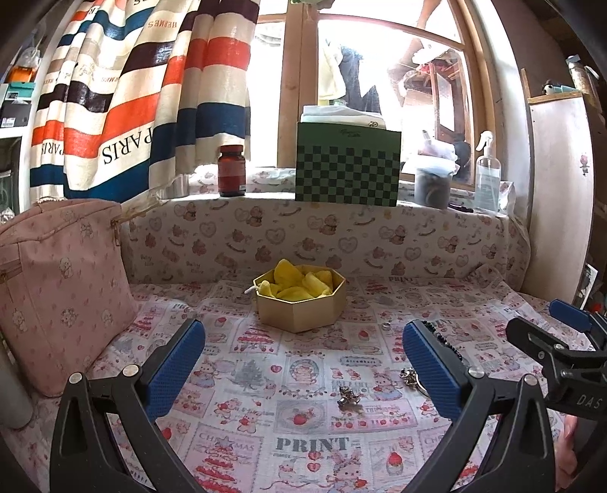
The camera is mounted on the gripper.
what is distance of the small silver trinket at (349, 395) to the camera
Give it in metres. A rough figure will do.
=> 0.17 metres
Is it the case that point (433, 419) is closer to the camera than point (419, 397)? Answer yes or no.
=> yes
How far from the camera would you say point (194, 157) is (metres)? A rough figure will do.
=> 0.35 metres
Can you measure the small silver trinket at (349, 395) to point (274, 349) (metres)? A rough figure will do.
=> 0.09 metres
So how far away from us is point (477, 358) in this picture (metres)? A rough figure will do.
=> 0.20 metres
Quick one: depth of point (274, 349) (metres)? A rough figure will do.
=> 0.23 metres
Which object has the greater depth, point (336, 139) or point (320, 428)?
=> point (336, 139)
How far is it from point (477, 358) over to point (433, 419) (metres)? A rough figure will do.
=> 0.11 metres
